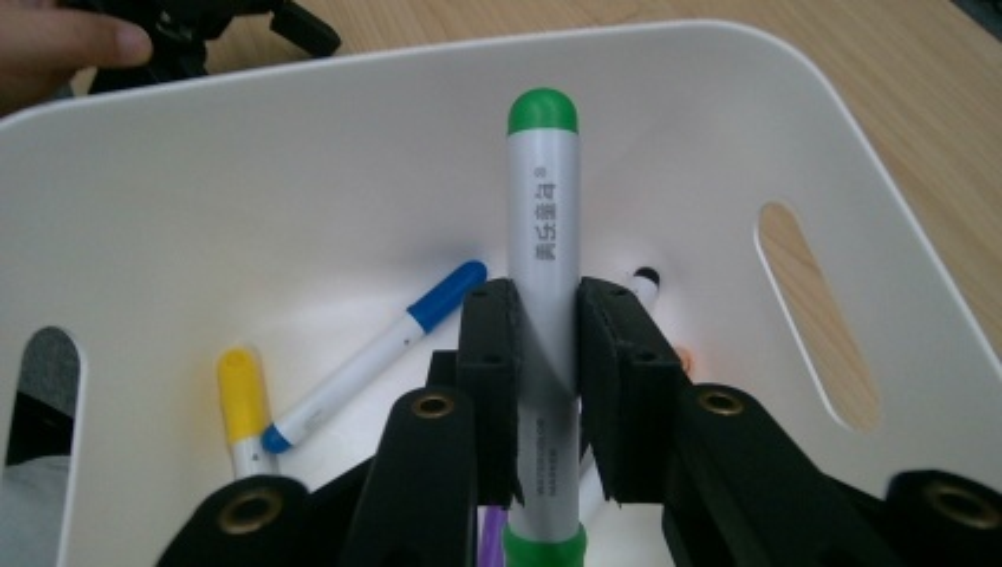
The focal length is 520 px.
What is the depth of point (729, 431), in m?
0.066
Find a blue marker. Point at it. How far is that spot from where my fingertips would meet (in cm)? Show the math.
Where the fingertips would meet: at (540, 313), depth ≈ 11.2 cm
Blue marker: at (310, 412), depth ≈ 24.1 cm
Forward = object depth − fingertip depth = 24.1 − 11.2 = 12.9 cm
Right of the fingertips ≈ -9.8 cm
Down from the fingertips ≈ 5.4 cm
Total distance = √(forward² + right² + down²) = √(12.9² + (-9.8)² + 5.4²) = 17.1 cm
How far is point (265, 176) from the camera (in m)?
0.191
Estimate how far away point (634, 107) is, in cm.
19.5
